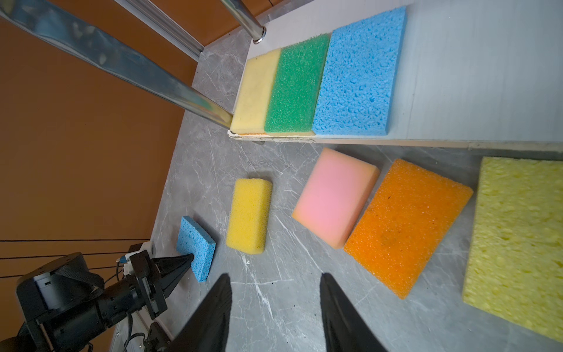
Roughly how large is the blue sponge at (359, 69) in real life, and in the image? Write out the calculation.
Physical span ~ 12.2 cm
Endpoints: (348, 135), (368, 18)
Span in the image = sqrt((368 - 348)**2 + (135 - 18)**2) = 119 px
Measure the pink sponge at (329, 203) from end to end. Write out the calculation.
Physical span ~ 9.8 cm
Endpoints: (315, 234), (353, 157)
Span in the image = sqrt((353 - 315)**2 + (234 - 157)**2) = 86 px
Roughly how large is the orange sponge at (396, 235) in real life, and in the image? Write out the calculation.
Physical span ~ 11.3 cm
Endpoints: (372, 273), (436, 174)
Span in the image = sqrt((436 - 372)**2 + (273 - 174)**2) = 118 px
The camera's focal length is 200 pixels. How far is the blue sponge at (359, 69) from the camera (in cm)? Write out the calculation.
Depth = focal length * physical span / span in the image = 200 * 12.2 / 119 = 20.5 cm
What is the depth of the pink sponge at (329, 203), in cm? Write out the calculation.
Depth = focal length * physical span / span in the image = 200 * 9.8 / 86 = 22.8 cm
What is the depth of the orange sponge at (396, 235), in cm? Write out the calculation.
Depth = focal length * physical span / span in the image = 200 * 11.3 / 118 = 19.2 cm
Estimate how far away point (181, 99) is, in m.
0.258
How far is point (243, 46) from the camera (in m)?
0.505
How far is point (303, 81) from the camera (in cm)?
24.0
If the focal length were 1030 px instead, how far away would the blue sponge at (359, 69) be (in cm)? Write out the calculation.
Depth = focal length * physical span / span in the image = 1030 * 12.2 / 119 = 105.6 cm
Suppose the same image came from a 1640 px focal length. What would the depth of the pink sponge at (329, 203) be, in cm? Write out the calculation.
Depth = focal length * physical span / span in the image = 1640 * 9.8 / 86 = 186.9 cm
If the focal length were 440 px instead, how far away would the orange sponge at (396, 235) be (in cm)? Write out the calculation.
Depth = focal length * physical span / span in the image = 440 * 11.3 / 118 = 42.1 cm
